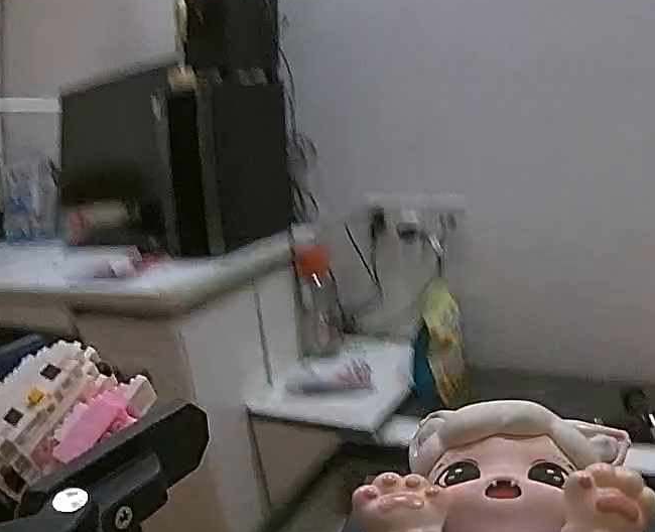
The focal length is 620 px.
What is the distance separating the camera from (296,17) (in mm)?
1430

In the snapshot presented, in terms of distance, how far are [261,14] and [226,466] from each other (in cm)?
95.1

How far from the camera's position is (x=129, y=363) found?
1.174 meters

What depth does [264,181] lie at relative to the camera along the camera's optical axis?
1373 mm

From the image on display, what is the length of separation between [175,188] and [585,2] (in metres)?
0.910

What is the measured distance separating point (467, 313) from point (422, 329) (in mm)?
194

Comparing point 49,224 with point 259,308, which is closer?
point 259,308

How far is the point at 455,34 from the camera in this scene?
1253 mm

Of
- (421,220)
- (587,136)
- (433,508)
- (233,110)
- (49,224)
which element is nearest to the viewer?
(433,508)

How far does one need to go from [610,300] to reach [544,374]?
22.6cm

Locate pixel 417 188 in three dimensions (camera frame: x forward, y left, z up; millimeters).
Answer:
(1372, -196, 172)

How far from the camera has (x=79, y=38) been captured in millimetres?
1838

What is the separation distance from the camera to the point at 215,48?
1234 mm

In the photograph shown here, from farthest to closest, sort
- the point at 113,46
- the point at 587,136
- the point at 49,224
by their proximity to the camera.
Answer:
the point at 49,224 > the point at 113,46 > the point at 587,136

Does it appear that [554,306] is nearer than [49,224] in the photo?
Yes

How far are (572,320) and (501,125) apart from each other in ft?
1.479

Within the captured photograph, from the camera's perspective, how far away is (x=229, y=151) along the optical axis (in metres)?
1.271

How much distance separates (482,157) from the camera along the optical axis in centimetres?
128.4

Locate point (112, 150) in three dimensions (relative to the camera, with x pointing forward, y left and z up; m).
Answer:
(1.595, 0.592, 0.313)

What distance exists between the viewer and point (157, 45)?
1.668m

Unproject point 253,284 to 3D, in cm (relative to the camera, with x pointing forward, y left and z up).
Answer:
(129.1, 15.5, -3.6)

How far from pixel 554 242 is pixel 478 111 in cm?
32.5

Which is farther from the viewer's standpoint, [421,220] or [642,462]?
[421,220]
